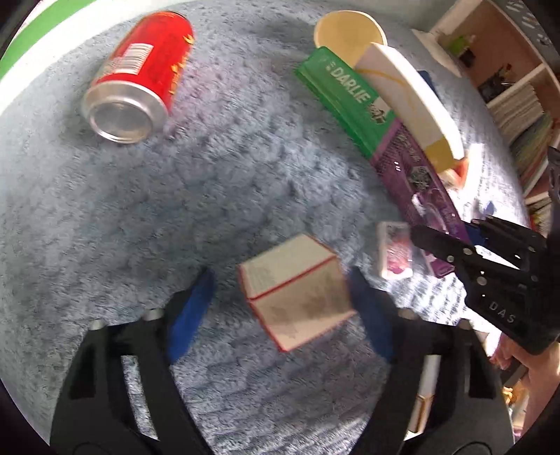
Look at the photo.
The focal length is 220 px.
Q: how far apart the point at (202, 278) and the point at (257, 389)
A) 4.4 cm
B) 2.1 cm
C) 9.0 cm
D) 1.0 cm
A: C
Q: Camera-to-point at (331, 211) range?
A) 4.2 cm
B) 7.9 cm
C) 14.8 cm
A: C
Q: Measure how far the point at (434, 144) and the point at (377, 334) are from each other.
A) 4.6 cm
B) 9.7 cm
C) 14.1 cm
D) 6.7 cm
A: C
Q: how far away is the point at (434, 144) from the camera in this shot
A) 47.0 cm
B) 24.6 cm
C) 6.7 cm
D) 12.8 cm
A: D
